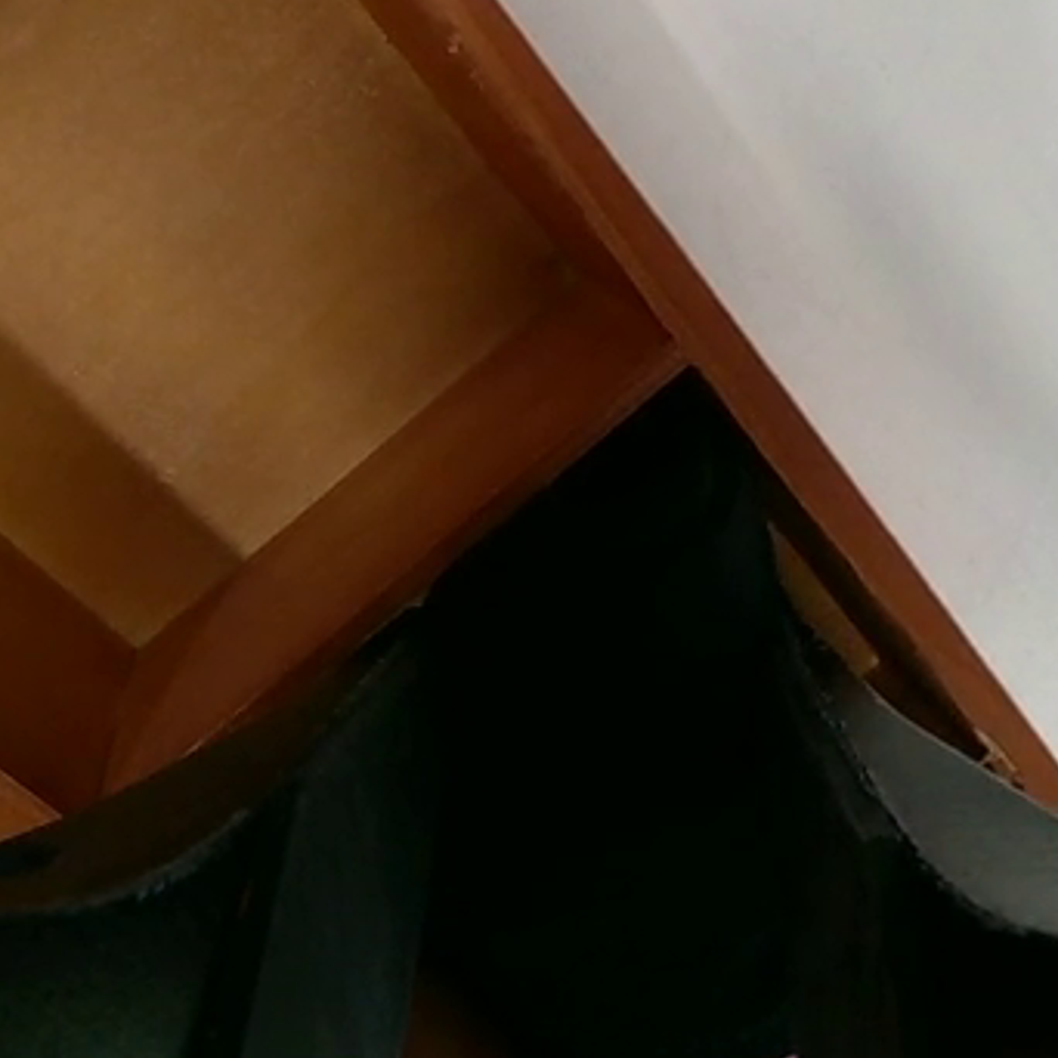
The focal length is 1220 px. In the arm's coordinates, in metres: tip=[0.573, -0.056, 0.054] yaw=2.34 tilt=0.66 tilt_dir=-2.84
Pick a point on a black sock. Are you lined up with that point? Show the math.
Black sock: at (610, 858)
Spot straight below the gripper: (603, 637)
Gap right in the image ≈ -0.001 m
Gap up in the image ≈ -0.025 m
Image right, in the arm's axes = (cos(yaw), sin(yaw)) = (cos(2.34), sin(2.34)) = (-0.696, 0.718)
Image up, in the arm's axes = (-sin(yaw), cos(yaw)) = (-0.718, -0.696)
Move = gap right * image right + gap up * image up = -0.001 * (-0.696, 0.718) + (-0.025) * (-0.718, -0.696) = (0.019, 0.017) m
Goal = tip + move = (0.573, -0.056) + (0.019, 0.017) = (0.592, -0.039) m
Distance to move = sqrt(0.019^2 + 0.017^2) = 0.025 m
Lined up (within 0.02 m)? 0.025 >= 0.02, so no
